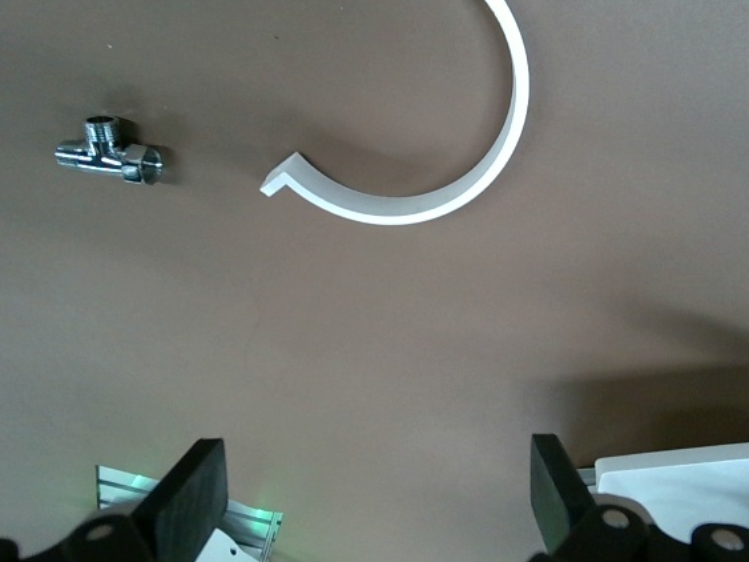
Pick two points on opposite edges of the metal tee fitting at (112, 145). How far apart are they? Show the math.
Real span ~ 3.4 cm
Edge pixels: (106, 172), (119, 119)
Span in the image = sqrt((119 - 106)**2 + (172 - 119)**2) = 55 px
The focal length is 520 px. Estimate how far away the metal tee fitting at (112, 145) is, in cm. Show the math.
Distance from the camera = focal length * real span / span in the image = 520 * 3.4 / 55 = 32.1 cm
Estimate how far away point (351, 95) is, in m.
0.30
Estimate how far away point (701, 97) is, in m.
0.29
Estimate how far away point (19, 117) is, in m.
0.33
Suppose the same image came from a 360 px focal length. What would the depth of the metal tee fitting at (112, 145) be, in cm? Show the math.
Distance from the camera = focal length * real span / span in the image = 360 * 3.4 / 55 = 22.3 cm
